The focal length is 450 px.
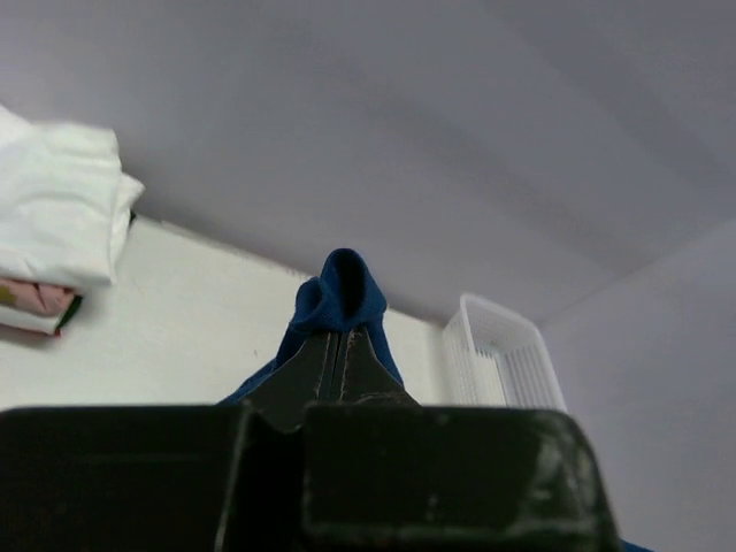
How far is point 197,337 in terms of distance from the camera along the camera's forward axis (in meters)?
0.639

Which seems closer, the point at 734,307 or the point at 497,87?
the point at 497,87

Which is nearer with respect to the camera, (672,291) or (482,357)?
(672,291)

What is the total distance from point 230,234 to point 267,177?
0.139 metres

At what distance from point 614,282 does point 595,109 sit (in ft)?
1.462

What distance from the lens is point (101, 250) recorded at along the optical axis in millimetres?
517

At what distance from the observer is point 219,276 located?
2.348 ft

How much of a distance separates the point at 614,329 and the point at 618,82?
1.674 feet

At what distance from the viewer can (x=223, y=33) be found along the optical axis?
500mm

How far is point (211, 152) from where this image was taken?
0.624 meters

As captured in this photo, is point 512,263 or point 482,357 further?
point 482,357

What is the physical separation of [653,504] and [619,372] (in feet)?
0.753

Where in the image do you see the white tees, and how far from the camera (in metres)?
(58, 207), 0.512 metres

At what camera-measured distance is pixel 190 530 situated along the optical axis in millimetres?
31

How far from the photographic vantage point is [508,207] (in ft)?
2.421

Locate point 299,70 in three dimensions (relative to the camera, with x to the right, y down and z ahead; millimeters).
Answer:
(-71, -250, 537)

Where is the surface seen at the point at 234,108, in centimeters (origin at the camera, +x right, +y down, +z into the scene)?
(-16.0, -21.9, 57.3)

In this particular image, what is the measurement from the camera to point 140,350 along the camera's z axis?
0.584 meters
